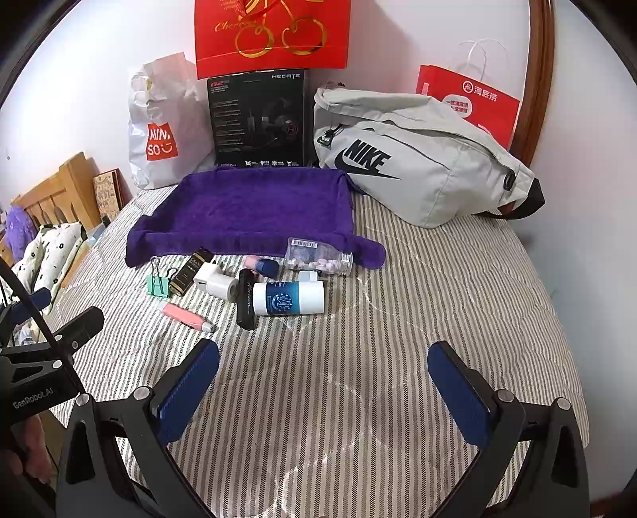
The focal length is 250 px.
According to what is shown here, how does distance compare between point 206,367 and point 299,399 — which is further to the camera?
point 299,399

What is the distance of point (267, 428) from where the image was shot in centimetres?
18.3

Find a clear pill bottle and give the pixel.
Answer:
(320, 257)

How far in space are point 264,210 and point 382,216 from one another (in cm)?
20.0

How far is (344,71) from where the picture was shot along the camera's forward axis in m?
0.405

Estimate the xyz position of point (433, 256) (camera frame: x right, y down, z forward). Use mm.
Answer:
(165, -22, 341)

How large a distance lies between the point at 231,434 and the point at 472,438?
199mm

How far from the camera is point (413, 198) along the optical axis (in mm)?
355

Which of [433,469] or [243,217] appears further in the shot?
[243,217]

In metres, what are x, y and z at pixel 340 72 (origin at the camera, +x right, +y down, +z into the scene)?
(0.038, -0.437, 0.407)

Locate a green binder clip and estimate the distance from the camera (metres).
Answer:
[159,284], 0.272 metres

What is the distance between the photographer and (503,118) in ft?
1.162

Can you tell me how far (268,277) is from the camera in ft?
0.964

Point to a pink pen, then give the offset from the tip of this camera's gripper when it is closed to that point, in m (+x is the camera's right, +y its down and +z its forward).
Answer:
[186, 315], offset (-0.158, 0.014, 0.119)

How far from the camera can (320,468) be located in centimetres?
16.0

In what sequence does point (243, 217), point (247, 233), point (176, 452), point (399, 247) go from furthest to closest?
1. point (243, 217)
2. point (399, 247)
3. point (247, 233)
4. point (176, 452)

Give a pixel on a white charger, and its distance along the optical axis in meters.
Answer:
(215, 281), 0.266 meters

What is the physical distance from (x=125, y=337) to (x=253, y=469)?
0.222m

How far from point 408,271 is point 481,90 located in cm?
42.3

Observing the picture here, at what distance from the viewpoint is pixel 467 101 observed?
0.342 m

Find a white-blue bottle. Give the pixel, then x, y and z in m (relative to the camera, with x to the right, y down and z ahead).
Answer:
[292,297], at (-0.031, 0.026, 0.247)

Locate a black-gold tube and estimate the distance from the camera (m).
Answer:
[189, 273], 0.292 m

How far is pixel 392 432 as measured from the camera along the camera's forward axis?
182 mm
